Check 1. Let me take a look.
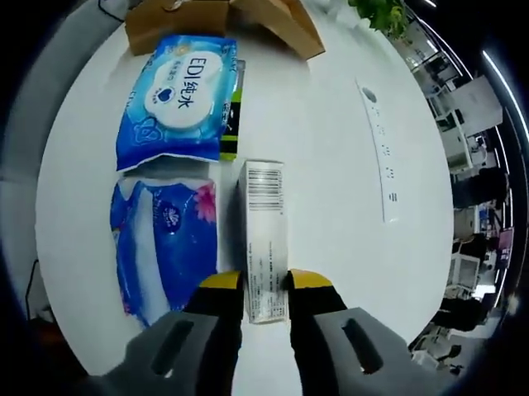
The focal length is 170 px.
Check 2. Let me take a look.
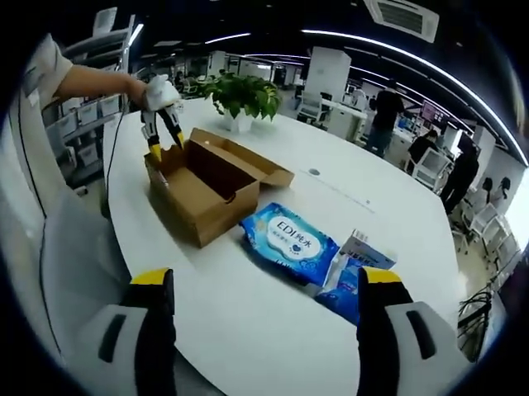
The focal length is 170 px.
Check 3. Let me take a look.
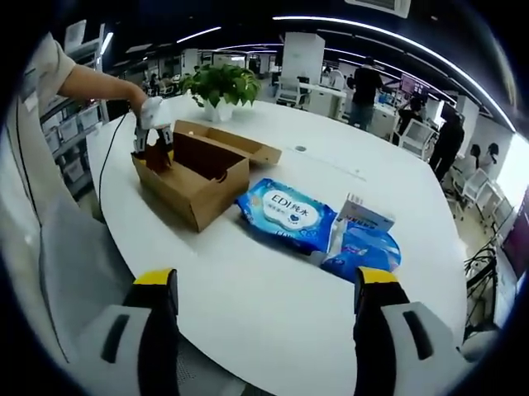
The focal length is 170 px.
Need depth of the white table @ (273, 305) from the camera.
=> Looks like 8.5 inches.
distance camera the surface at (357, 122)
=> 90.9 inches from the camera.
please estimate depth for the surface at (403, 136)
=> It's 68.9 inches away.
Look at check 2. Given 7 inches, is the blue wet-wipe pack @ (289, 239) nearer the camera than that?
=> No
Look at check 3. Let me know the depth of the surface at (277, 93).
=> Looks like 121.6 inches.
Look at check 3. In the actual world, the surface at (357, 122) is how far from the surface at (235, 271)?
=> Straight line: 112.2 inches.
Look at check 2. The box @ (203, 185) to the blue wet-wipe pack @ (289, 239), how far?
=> 10.8 inches or so.
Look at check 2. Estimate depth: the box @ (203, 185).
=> Somewhere near 17.7 inches.
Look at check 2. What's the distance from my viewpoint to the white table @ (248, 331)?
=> About 7.9 inches.
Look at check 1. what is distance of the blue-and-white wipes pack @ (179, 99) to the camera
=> It's about 5.1 inches away.
